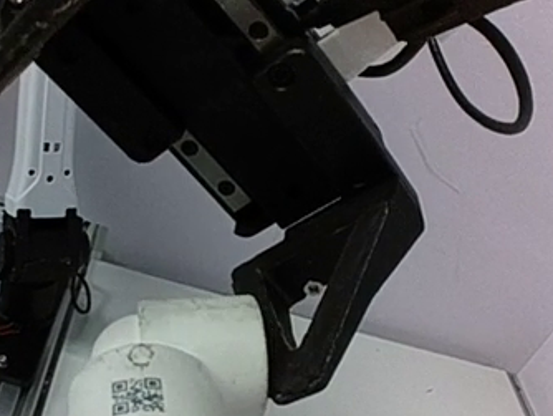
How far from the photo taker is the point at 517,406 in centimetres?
84.4

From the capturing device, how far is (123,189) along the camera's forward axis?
2.396 feet

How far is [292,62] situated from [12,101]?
0.620m

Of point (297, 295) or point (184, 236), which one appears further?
point (184, 236)

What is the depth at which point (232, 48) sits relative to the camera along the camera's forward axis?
0.169m

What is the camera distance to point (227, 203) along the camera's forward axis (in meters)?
0.200

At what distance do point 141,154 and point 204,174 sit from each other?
0.025m

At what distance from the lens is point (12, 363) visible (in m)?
0.522

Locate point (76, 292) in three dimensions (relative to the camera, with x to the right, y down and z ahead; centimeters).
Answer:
(-24.4, 10.1, 66.3)

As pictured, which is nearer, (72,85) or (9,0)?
(9,0)

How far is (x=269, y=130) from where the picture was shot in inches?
7.12

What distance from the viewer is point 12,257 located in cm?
49.6

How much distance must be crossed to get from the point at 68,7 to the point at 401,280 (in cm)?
77.4

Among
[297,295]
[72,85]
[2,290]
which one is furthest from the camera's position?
[2,290]

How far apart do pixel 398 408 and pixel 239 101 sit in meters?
0.651

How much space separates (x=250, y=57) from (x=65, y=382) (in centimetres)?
49.7

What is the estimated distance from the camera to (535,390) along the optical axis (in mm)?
891

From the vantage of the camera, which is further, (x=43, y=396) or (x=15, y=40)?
(x=43, y=396)

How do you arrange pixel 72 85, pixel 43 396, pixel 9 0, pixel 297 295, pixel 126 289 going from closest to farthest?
pixel 9 0, pixel 72 85, pixel 297 295, pixel 43 396, pixel 126 289

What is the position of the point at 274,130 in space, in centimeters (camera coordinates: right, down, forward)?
(-0.1, -2.5, 18.1)

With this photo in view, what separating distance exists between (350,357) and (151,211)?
34.2cm

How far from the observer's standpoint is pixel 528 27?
67.2 cm

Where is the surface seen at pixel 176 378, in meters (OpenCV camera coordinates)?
(-0.021, 0.035, 0.114)
